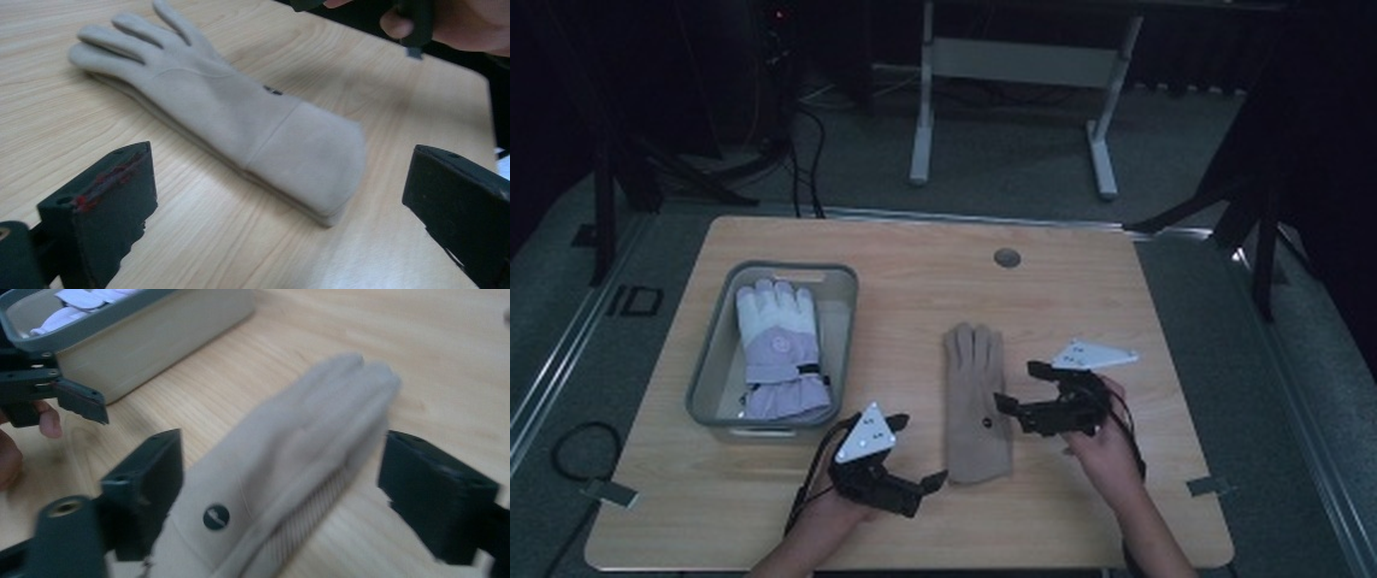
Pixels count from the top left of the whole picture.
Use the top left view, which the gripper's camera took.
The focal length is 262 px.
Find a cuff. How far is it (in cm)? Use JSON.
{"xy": [313, 163], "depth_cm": 15.6}
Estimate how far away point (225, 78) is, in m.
0.182
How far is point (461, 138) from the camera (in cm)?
23.5
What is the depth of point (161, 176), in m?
0.159
